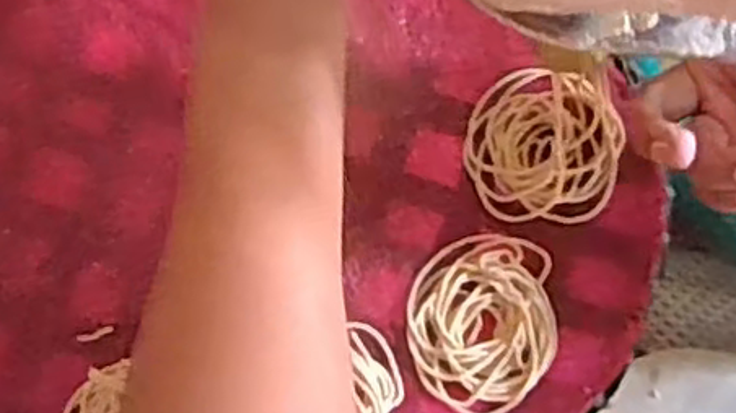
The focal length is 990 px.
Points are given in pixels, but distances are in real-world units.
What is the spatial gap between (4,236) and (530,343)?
0.239 m

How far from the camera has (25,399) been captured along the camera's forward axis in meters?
0.418

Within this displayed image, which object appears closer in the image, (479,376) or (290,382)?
(290,382)

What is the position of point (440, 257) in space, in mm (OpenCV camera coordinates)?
(32, 23, 452)

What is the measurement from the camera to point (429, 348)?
436mm

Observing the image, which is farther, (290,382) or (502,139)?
(502,139)

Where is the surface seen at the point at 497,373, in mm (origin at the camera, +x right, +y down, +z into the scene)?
(54, 71, 432)

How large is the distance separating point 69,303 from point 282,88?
0.154 m

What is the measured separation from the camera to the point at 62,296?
0.437 meters

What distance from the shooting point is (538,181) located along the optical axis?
18.25 inches

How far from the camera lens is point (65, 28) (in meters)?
0.470

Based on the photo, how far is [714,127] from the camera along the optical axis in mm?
427

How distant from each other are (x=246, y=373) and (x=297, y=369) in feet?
0.058

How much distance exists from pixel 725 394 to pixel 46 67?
1.425 ft

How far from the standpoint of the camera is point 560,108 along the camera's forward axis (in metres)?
0.468

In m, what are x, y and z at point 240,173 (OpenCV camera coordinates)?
(-0.046, -0.012, 0.351)

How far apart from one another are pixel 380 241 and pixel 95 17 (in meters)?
0.176

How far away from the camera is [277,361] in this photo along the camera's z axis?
0.341m

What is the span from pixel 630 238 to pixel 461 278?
0.077 m

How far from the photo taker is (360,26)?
19.09 inches
